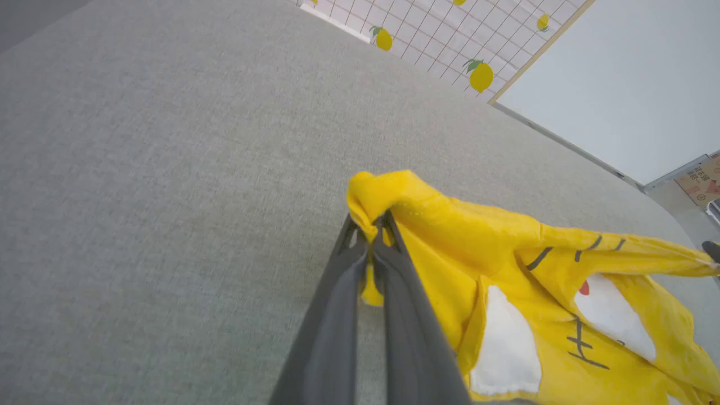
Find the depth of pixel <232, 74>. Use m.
0.26 m

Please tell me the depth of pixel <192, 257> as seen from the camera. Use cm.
17 cm

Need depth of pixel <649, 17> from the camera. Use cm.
83 cm

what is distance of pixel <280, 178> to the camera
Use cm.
22 cm

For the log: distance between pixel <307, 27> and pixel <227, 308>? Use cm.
35 cm

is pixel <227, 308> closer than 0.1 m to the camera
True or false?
false

